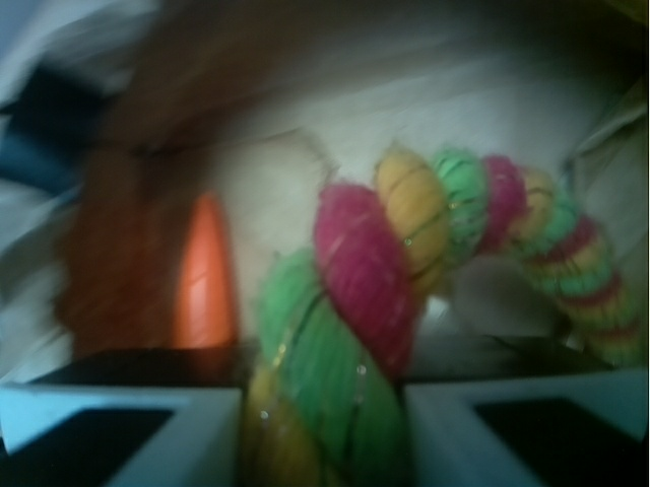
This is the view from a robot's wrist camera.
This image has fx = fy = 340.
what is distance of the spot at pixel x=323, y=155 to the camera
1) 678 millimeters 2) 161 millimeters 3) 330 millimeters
2
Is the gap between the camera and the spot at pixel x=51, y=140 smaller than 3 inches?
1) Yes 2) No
2
